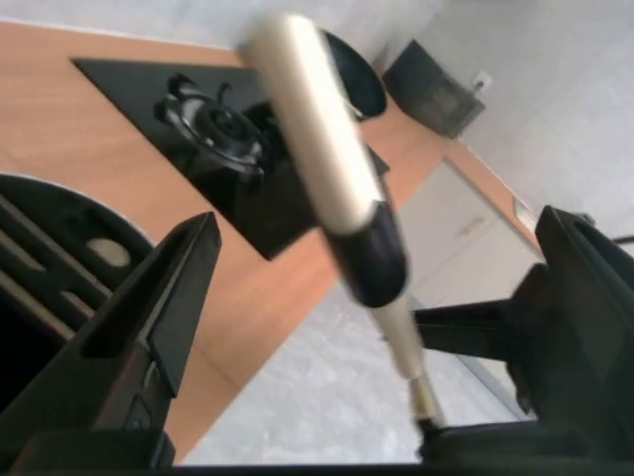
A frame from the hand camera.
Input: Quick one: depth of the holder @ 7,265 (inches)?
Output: 7.0 in.
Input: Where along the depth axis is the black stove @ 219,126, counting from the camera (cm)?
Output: 68.6 cm.
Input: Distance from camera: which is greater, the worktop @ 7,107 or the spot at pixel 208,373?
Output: The worktop @ 7,107.
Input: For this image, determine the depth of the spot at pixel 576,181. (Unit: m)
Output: 1.574 m.
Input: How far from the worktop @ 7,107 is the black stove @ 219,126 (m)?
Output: 0.278 m.
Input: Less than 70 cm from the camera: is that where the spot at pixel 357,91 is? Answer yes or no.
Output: No.
